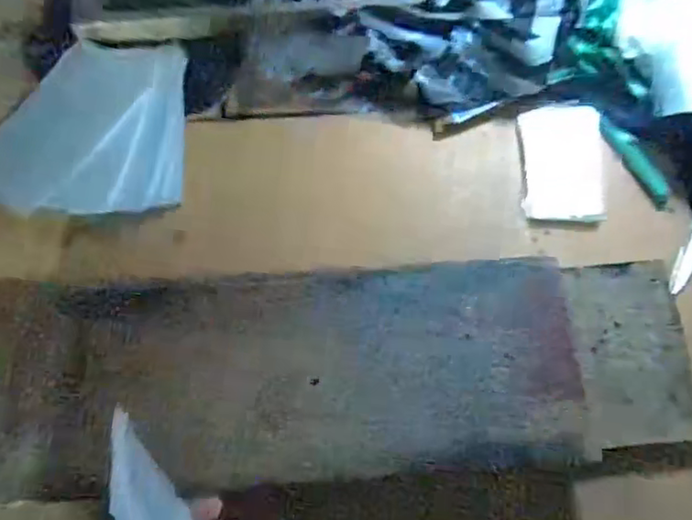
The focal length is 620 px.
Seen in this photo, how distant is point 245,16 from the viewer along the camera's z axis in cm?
68.2

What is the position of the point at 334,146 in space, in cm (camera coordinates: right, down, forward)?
(-1.3, -12.6, 68.6)

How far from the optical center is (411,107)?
2.140ft

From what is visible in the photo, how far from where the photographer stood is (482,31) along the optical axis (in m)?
0.604

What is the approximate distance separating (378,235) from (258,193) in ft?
0.468

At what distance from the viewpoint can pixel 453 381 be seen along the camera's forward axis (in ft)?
1.738

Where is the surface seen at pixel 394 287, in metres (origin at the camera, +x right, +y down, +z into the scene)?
(0.043, 0.025, 0.552)

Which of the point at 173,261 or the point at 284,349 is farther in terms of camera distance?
the point at 173,261

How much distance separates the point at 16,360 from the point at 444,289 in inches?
14.77

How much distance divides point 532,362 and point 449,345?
0.234 ft

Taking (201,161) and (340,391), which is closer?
(340,391)

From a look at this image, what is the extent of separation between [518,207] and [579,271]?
99 millimetres

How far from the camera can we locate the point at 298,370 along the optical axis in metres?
0.535

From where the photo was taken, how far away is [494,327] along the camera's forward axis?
540 mm

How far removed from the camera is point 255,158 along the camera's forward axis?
0.687 m

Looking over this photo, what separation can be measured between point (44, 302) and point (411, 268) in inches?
12.74

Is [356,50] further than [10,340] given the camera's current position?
Yes

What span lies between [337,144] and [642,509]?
1.494 feet

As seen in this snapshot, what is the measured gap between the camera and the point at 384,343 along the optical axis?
0.537 m

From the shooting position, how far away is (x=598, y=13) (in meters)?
0.603

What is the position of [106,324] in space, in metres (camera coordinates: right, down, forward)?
(-0.211, 0.057, 0.540)
